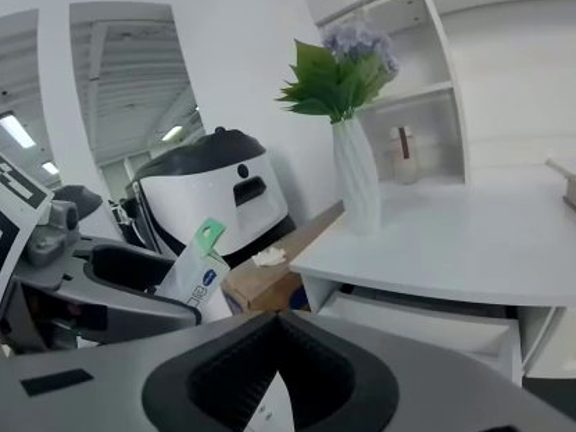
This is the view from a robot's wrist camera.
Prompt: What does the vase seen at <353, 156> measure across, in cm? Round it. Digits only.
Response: 7

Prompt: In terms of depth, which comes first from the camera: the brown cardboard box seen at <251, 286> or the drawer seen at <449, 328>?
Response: drawer

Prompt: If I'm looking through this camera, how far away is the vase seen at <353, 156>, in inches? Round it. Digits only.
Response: 13

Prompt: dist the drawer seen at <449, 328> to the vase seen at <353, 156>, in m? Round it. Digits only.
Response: 0.33

